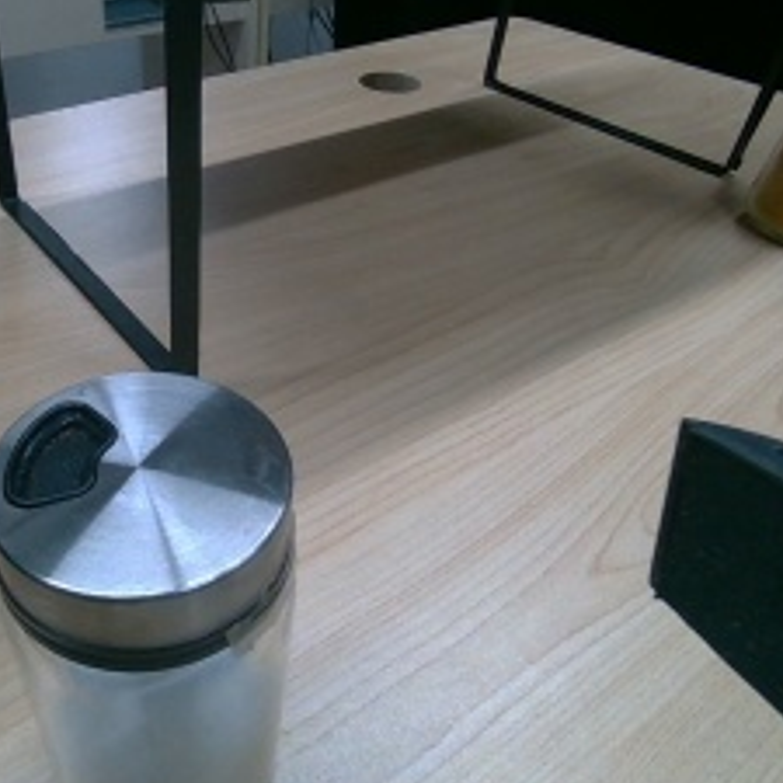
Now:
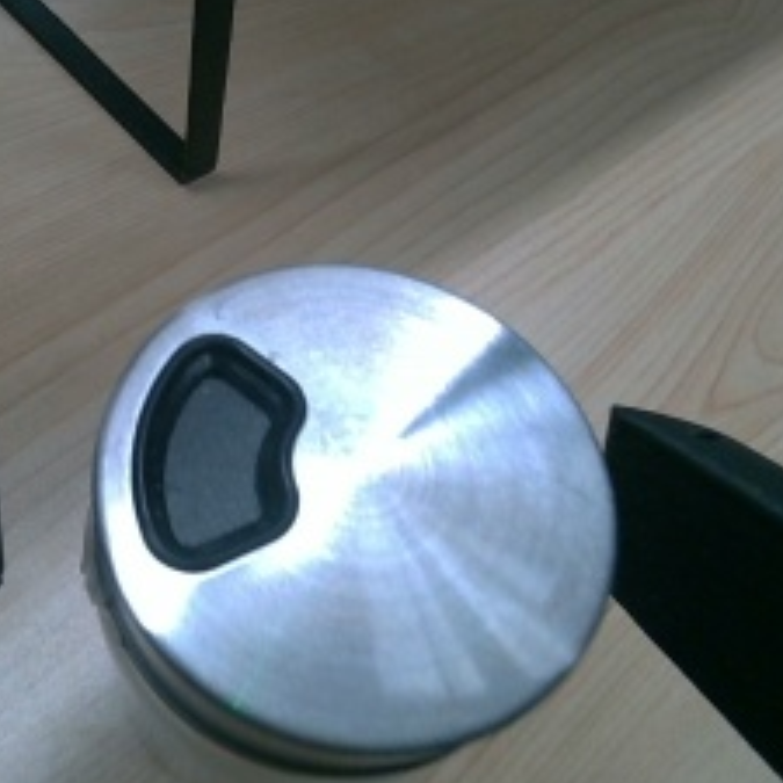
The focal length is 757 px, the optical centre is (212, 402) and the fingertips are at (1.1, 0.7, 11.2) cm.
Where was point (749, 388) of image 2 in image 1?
[634, 555]
